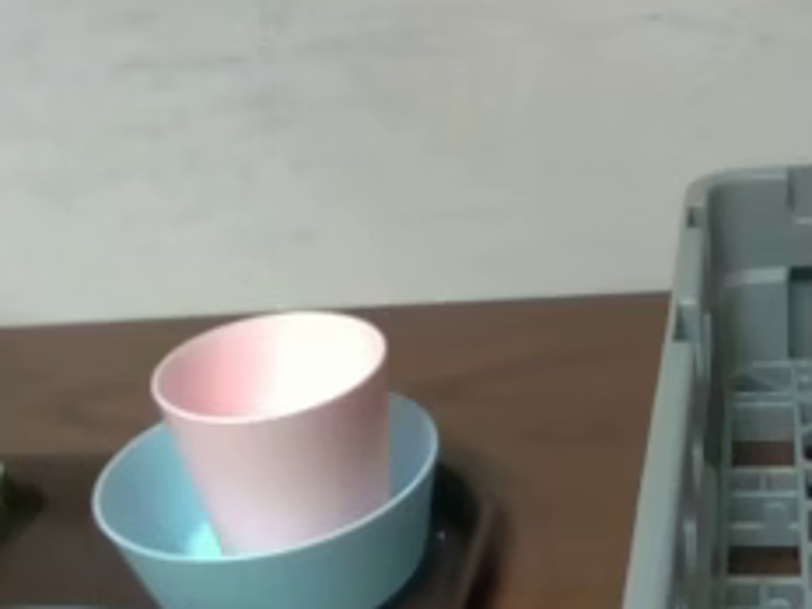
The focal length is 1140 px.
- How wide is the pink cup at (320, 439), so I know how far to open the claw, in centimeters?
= 6.8
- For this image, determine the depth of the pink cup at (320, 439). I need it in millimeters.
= 348
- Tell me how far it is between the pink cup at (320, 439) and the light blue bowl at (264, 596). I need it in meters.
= 0.055
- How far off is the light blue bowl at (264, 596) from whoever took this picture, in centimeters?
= 36.0
